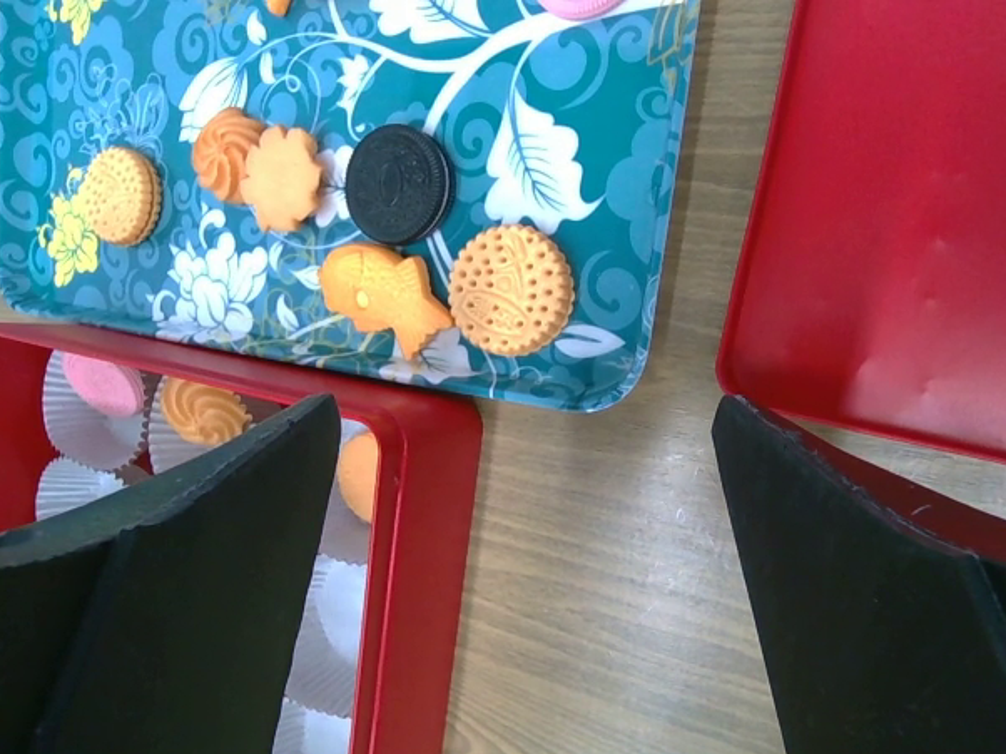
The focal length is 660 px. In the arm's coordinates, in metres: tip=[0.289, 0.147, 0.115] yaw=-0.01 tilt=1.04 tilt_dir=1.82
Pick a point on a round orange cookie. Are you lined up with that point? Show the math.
Round orange cookie: pixel (512, 285)
Going straight down, the gripper lands at: (632, 475)
Offset right in the picture ≈ -0.036 m
Offset up in the picture ≈ 0.070 m
Picture right, in the arm's axes = (cos(yaw), sin(yaw)) = (cos(-0.01), sin(-0.01)) = (1.000, -0.010)
Picture up, in the arm's axes = (-sin(yaw), cos(yaw)) = (0.010, 1.000)
Move = offset right · picture right + offset up · picture up = -0.036 · (1.000, -0.010) + 0.070 · (0.010, 1.000) = (-0.035, 0.070) m
Goal = tip + move = (0.289, 0.147) + (-0.035, 0.070) = (0.254, 0.217) m
Length of the move = √((-0.035)² + 0.070²) = 0.078 m
Lined up (within 0.02 m)? 0.078 ≥ 0.02, so no
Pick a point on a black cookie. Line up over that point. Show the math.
Black cookie: pixel (401, 179)
Going straight down, the gripper lands at: (632, 475)
Offset right in the picture ≈ -0.078 m
Offset up in the picture ≈ 0.114 m
Picture right, in the arm's axes = (cos(yaw), sin(yaw)) = (cos(-0.01), sin(-0.01)) = (1.000, -0.010)
Picture up, in the arm's axes = (-sin(yaw), cos(yaw)) = (0.010, 1.000)
Move = offset right · picture right + offset up · picture up = -0.078 · (1.000, -0.010) + 0.114 · (0.010, 1.000) = (-0.077, 0.115) m
Goal = tip + move = (0.289, 0.147) + (-0.077, 0.115) = (0.212, 0.262) m
Length of the move = √((-0.077)² + 0.115²) = 0.138 m
Lined up to begin with (within 0.02 m)? 0.138 ≥ 0.02, so no
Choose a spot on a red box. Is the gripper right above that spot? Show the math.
Red box: pixel (426, 433)
Going straight down, the gripper lands at: (632, 475)
Offset right in the picture ≈ -0.060 m
Offset up in the picture ≈ 0.015 m
Picture right, in the arm's axes = (cos(yaw), sin(yaw)) = (cos(-0.01), sin(-0.01)) = (1.000, -0.010)
Picture up, in the arm's axes = (-sin(yaw), cos(yaw)) = (0.010, 1.000)
Move = offset right · picture right + offset up · picture up = -0.060 · (1.000, -0.010) + 0.015 · (0.010, 1.000) = (-0.060, 0.016) m
Goal = tip + move = (0.289, 0.147) + (-0.060, 0.016) = (0.229, 0.163) m
Length of the move = √((-0.060)² + 0.016²) = 0.062 m
Lined up (within 0.02 m)? 0.062 ≥ 0.02, so no
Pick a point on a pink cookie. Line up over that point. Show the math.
Pink cookie: pixel (111, 388)
Going straight down, the gripper lands at: (632, 475)
Offset right in the picture ≈ -0.261 m
Offset up in the picture ≈ 0.045 m
Picture right, in the arm's axes = (cos(yaw), sin(yaw)) = (cos(-0.01), sin(-0.01)) = (1.000, -0.010)
Picture up, in the arm's axes = (-sin(yaw), cos(yaw)) = (0.010, 1.000)
Move = offset right · picture right + offset up · picture up = -0.261 · (1.000, -0.010) + 0.045 · (0.010, 1.000) = (-0.261, 0.048) m
Goal = tip + move = (0.289, 0.147) + (-0.261, 0.048) = (0.028, 0.195) m
Length of the move = √((-0.261)² + 0.048²) = 0.265 m
Lined up to begin with (within 0.02 m)? 0.265 ≥ 0.02, so no
